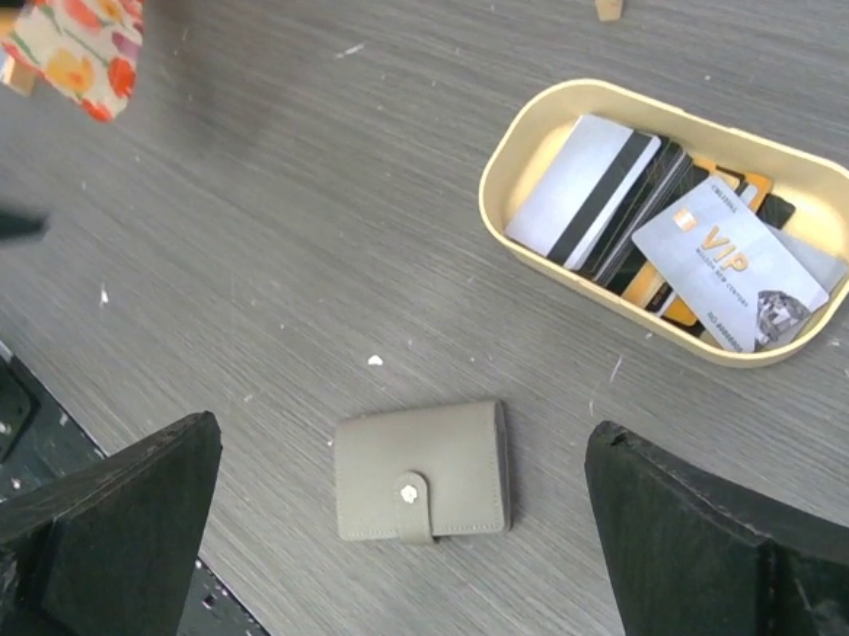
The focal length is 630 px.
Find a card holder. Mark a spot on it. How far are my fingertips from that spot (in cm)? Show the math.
Where the fingertips would meet: pixel (399, 433), depth ≈ 14.9 cm
Card holder: pixel (421, 459), depth ≈ 36.4 cm
Ahead = object depth - fingertip depth = 36.4 - 14.9 = 21.5 cm
Right of the fingertips ≈ 0.9 cm
Down from the fingertips ≈ 4.1 cm
Total distance = √(ahead² + right² + down²) = √(21.5² + 0.9² + 4.1²) = 21.9 cm
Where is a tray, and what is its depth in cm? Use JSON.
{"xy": [833, 221], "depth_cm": 31.0}
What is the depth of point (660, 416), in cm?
33.7
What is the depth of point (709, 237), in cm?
32.4
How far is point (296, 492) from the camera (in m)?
0.427
